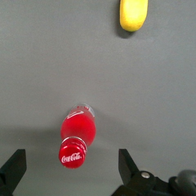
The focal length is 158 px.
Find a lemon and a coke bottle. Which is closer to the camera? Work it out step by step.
Lemon: at (134, 14), depth ~ 27.0 cm
Coke bottle: at (77, 130), depth ~ 19.4 cm
Depths: 19.4 < 27.0
Answer: coke bottle
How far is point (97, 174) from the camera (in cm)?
35.6
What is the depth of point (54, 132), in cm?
34.7
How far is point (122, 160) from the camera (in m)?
0.122
